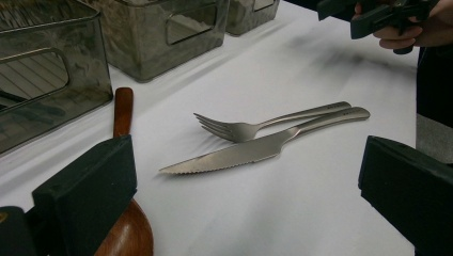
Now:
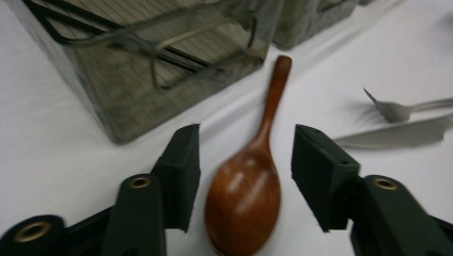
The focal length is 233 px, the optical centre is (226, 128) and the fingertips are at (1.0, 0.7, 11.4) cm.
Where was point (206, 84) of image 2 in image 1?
[27, 126]
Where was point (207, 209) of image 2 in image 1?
out of view
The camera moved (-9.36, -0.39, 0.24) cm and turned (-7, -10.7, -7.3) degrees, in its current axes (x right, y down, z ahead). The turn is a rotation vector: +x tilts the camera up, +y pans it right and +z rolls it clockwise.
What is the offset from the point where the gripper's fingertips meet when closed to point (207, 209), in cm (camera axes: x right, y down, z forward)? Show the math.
In image 1: out of view, so can't triangulate
Depth ≈ 12.1 cm
Right of the camera = (x - centre x) · depth / focal length = (207 - 226) · 12.1 / 233 = -1.0 cm
Down from the camera = (y - centre y) · depth / focal length = (209 - 128) · 12.1 / 233 = 4.2 cm
Offset = (right, down, depth) - fingertips = (-1.0, 4.2, 12.1) - (1.0, 0.7, 11.4) = (-2.0, 3.5, 0.7) cm
If I closed now, would that point be between the fingertips? no
